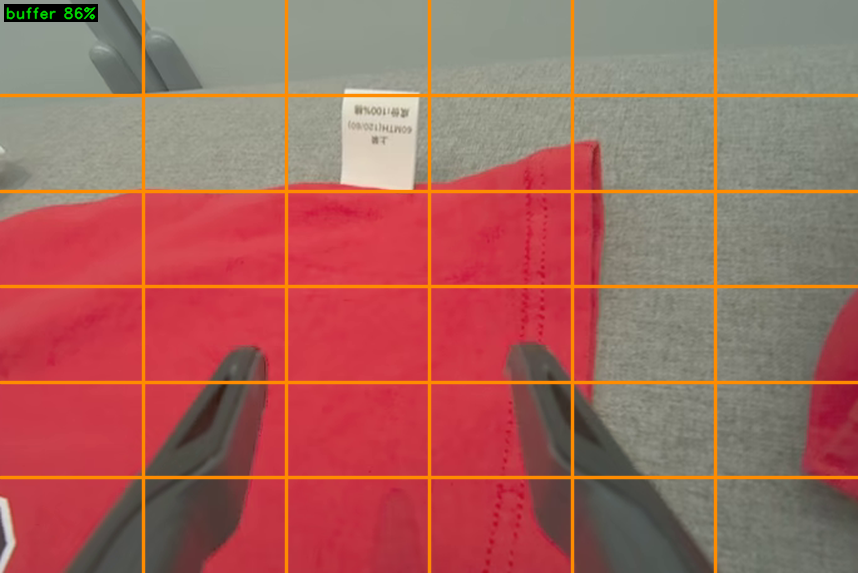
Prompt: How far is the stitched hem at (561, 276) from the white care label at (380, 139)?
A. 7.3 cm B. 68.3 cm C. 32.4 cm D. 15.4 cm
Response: A

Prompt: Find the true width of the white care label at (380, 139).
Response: 2.3 cm.

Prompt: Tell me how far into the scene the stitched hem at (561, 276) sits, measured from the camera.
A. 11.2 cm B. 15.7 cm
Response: B

